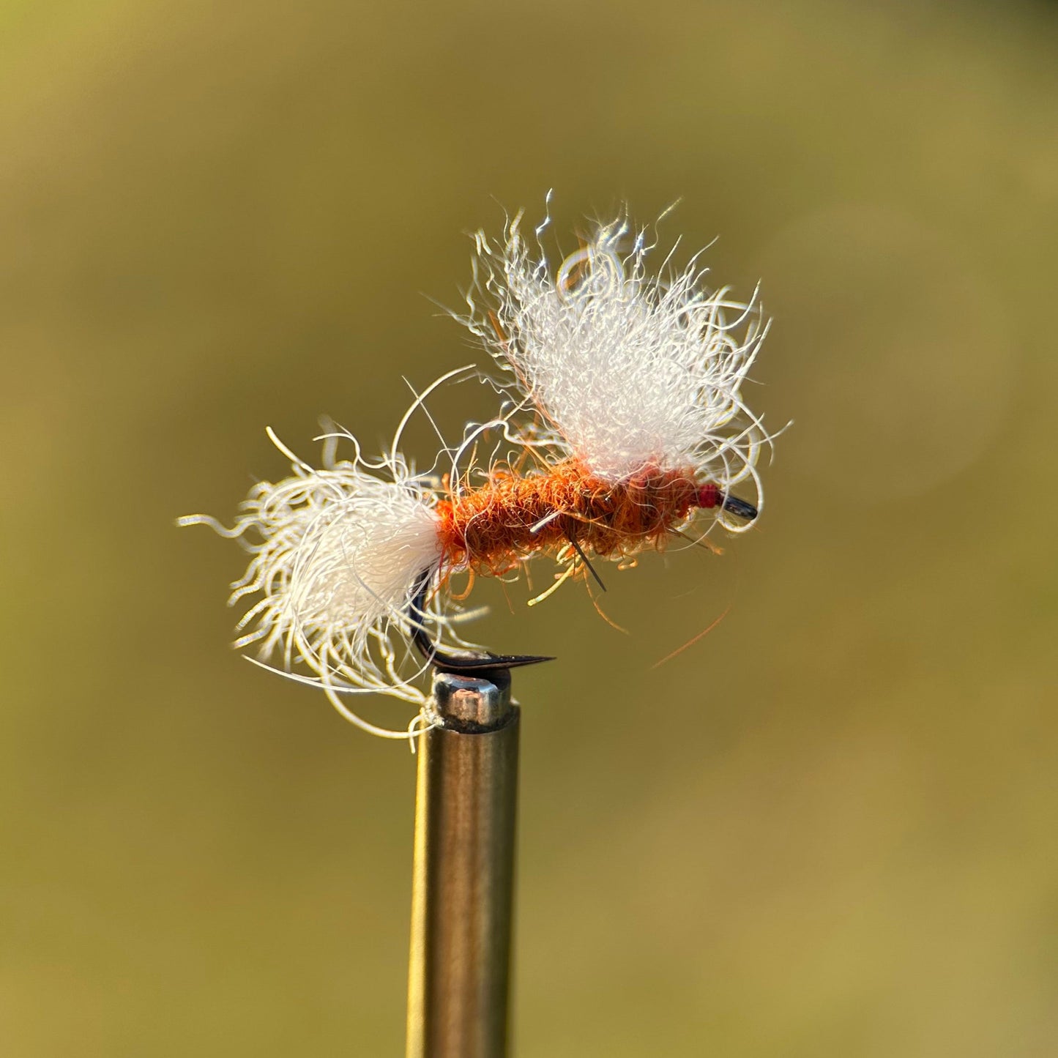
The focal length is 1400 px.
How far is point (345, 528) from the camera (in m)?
0.04
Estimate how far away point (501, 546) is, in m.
0.04
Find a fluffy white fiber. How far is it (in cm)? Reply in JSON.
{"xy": [621, 356], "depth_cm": 3.9}
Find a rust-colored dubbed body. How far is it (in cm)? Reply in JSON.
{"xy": [565, 515], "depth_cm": 3.8}
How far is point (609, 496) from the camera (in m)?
0.04
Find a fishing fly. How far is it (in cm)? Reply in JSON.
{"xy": [556, 480], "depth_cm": 3.8}
